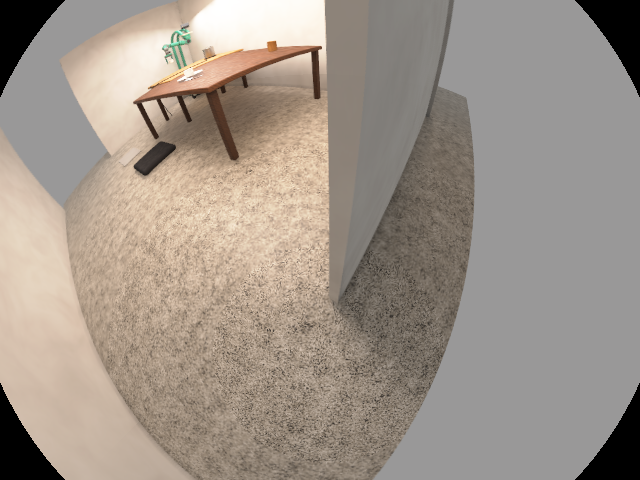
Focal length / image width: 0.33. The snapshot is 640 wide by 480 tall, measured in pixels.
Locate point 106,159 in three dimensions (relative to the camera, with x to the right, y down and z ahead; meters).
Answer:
(-4.113, -1.551, 2.345)

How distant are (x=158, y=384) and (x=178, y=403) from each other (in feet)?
0.592

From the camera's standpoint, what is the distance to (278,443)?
66.7 centimetres

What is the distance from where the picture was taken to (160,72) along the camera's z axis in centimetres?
234.2

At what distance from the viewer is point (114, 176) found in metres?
1.921

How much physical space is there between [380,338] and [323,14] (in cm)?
327.8

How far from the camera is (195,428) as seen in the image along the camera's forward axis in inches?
26.29

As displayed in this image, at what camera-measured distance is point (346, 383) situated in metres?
0.833

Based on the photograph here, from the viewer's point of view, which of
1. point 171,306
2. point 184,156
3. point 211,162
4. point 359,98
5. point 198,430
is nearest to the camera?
point 359,98

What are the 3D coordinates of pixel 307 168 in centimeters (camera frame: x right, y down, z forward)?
(-9.7, -55.5, 157.5)

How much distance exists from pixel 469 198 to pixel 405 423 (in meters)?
1.617

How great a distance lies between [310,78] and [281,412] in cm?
356.5

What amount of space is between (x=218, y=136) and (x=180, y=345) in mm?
2084

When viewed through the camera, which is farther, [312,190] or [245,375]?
[312,190]

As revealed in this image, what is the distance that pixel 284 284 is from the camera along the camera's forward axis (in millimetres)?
1108

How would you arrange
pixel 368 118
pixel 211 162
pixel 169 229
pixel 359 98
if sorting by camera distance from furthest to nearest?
pixel 211 162 > pixel 169 229 > pixel 368 118 > pixel 359 98

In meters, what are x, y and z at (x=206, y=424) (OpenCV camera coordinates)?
(-0.598, 0.972, 0.692)

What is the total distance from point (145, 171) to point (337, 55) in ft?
8.404

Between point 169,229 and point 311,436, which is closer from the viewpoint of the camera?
point 311,436

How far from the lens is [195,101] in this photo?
9.518 ft

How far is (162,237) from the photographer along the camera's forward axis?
1.307 metres

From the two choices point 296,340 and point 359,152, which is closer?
point 359,152

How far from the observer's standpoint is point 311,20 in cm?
162.1
